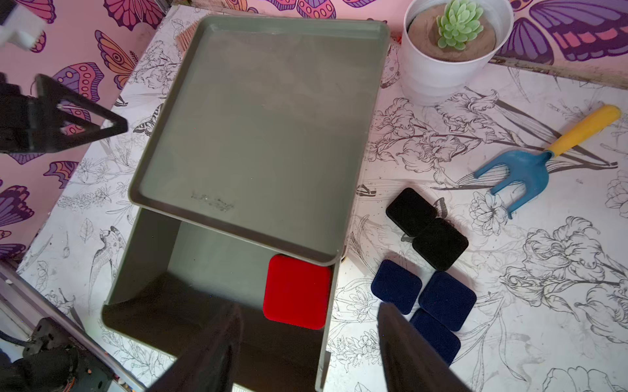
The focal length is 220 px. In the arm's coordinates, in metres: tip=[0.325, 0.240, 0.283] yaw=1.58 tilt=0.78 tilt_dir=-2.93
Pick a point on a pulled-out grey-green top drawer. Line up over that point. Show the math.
Pulled-out grey-green top drawer: pixel (218, 251)
Going straight down, the gripper lands at: (330, 294)
Gap right in the picture ≈ -0.128 m
Gap up in the picture ≈ 0.033 m
Picture right, in the arm's axes = (cos(yaw), sin(yaw)) = (cos(1.58), sin(1.58)) = (-0.009, 1.000)
Picture up, in the arm's axes = (-sin(yaw), cos(yaw)) = (-1.000, -0.009)
Move = gap right * picture right + gap up * picture up = -0.128 * (-0.009, 1.000) + 0.033 * (-1.000, -0.009) = (-0.032, -0.128) m
Target = tip + move = (0.325, 0.240) + (-0.032, -0.128) = (0.293, 0.112) m
Length of the move = sqrt((-0.032)^2 + (-0.128)^2) = 0.132 m
Already lined up (within 0.02 m)? 0.132 >= 0.02, so no
